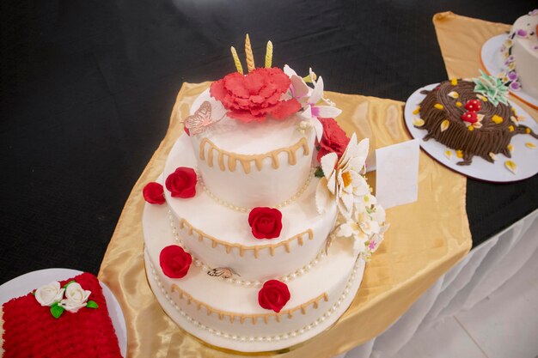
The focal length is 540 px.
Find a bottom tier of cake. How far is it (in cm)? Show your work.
Pixel: (241, 304)
Edges: (149, 283), (347, 307)
Span in pixels = sqrt((347 - 149)**2 + (307 - 283)**2) = 199 px
Actual span ~ 31.3 cm
Depth = focal length * actual span / span in pixels = 540 * 31.3 / 199 = 84.9 cm
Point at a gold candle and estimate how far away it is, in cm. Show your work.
Pixel: (249, 54)
Edges: (247, 33), (251, 70)
Span in pixels = sqrt((251 - 247)**2 + (70 - 33)**2) = 37 px
Actual span ~ 5.2 cm
Depth = focal length * actual span / span in pixels = 540 * 5.2 / 37 = 75.9 cm
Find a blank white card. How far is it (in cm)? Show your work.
Pixel: (397, 173)
Edges: (391, 207), (402, 142)
Span in pixels = sqrt((402 - 391)**2 + (207 - 142)**2) = 66 px
Actual span ~ 12.2 cm
Depth = focal length * actual span / span in pixels = 540 * 12.2 / 66 = 99.8 cm
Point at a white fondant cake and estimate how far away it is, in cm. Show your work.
Pixel: (259, 215)
Edges: (241, 349), (279, 71)
Span in pixels = sqrt((279 - 241)**2 + (349 - 71)**2) = 281 px
Actual span ~ 41.9 cm
Depth = focal length * actual span / span in pixels = 540 * 41.9 / 281 = 80.5 cm
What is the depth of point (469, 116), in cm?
113.6
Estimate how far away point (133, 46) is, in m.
1.501
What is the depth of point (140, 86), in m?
1.392
